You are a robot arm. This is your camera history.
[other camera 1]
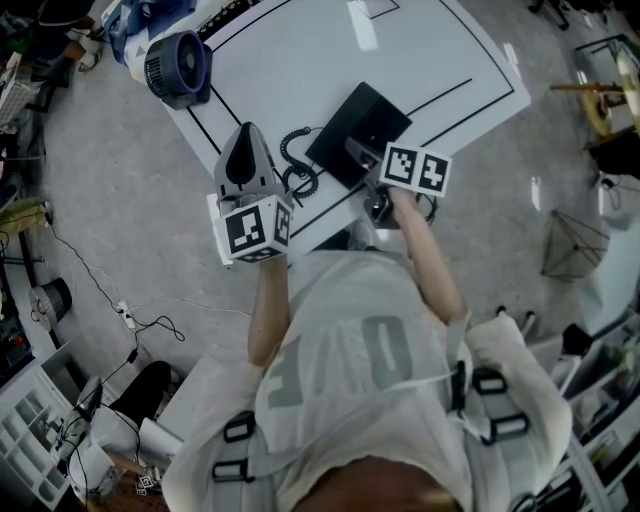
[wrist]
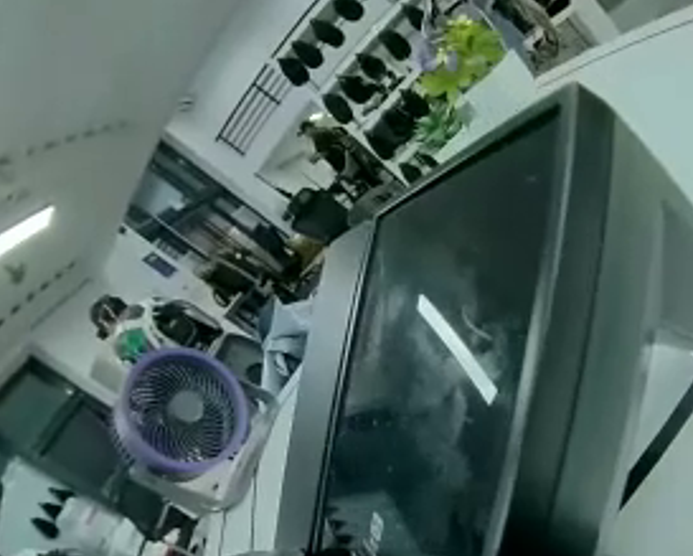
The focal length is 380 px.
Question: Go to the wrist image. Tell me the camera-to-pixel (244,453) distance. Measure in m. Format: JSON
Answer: {"answer_m": 0.44}

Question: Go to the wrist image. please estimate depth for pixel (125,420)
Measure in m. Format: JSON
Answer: {"answer_m": 0.37}

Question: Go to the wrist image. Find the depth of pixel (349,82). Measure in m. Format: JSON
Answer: {"answer_m": 2.72}

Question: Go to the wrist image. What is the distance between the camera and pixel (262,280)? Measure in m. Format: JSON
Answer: {"answer_m": 5.71}

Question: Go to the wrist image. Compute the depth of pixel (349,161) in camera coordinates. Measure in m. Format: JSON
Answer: {"answer_m": 4.61}

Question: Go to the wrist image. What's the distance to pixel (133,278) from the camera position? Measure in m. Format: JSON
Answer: {"answer_m": 4.67}

